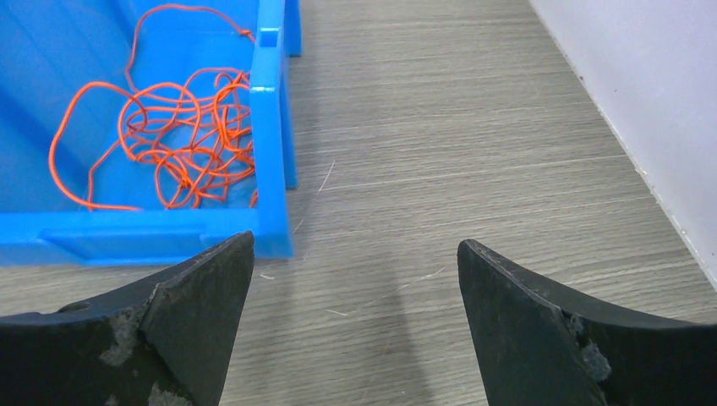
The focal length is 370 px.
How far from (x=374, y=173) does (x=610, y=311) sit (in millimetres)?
195

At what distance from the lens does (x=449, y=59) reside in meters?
0.330

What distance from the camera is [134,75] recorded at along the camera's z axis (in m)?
0.291

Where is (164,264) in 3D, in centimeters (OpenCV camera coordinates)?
(-10.6, 3.2, 19.6)

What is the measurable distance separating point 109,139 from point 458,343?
270 mm

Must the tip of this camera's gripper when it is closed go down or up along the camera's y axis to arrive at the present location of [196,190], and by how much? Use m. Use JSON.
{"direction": "up", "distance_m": 0.025}

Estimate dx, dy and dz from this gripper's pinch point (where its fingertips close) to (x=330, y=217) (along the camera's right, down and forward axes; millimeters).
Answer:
(-17, -8, 92)

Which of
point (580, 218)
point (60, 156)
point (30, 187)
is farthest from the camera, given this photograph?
point (580, 218)

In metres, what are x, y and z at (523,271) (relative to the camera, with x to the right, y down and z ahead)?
(0.047, 0.020, 0.106)

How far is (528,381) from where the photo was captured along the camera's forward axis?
3.47 inches

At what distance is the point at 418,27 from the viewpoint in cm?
35.1

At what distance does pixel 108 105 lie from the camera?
0.261m

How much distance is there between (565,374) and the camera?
0.237 ft

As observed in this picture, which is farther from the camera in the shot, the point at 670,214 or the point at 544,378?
the point at 670,214

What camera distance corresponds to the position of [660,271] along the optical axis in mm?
236

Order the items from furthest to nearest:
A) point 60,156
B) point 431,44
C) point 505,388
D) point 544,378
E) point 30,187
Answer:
point 431,44, point 60,156, point 30,187, point 505,388, point 544,378

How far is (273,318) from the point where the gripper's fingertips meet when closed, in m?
0.088

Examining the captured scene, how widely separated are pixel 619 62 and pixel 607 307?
0.341 m

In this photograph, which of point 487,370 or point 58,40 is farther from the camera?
point 58,40

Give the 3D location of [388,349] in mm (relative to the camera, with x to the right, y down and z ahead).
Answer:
(15, 81, 202)

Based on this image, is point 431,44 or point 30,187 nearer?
point 30,187

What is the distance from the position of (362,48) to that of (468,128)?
0.406ft

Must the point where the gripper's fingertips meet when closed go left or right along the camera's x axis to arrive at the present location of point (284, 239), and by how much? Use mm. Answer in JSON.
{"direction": "left", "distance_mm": 34}

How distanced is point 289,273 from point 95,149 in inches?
6.29

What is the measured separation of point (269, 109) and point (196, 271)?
72 millimetres

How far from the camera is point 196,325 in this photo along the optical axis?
0.328 ft

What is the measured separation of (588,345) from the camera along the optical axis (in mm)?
65
